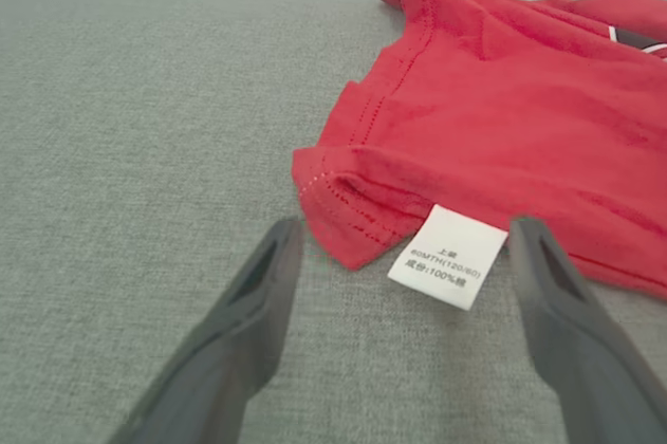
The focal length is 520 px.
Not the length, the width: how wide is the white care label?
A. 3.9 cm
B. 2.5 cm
B
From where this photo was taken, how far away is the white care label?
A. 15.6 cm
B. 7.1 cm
A
